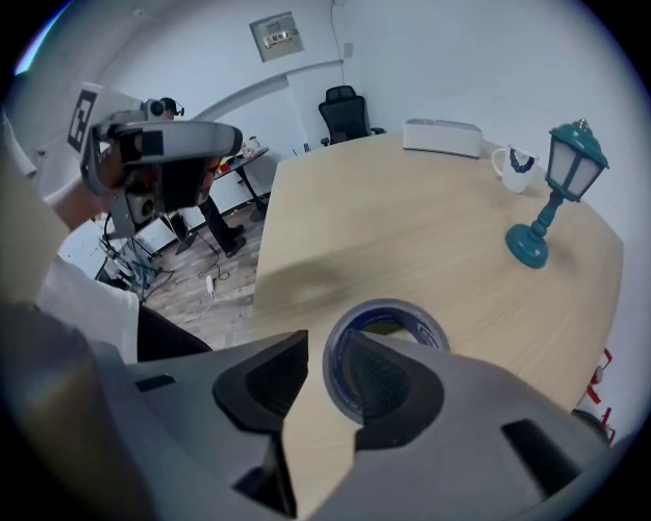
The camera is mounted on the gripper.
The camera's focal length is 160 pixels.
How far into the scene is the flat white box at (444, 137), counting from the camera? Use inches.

12.9

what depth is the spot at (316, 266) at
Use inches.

8.7

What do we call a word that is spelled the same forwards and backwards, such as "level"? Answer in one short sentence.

A word like that is called a palindrome.

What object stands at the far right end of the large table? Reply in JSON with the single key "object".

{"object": "lantern"}

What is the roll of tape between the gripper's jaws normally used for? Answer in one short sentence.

It is normally used for sticking, sealing or binding things together.

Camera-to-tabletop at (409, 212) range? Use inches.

9.4

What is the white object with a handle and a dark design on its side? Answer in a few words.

A white mug.

